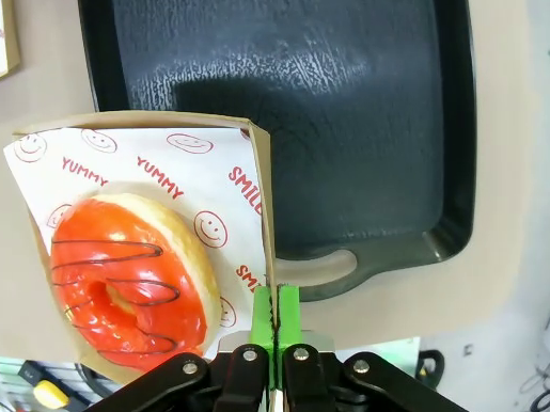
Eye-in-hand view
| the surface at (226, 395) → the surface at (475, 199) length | 315 mm |
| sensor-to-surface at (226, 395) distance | 84 mm |
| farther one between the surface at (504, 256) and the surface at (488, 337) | the surface at (488, 337) |
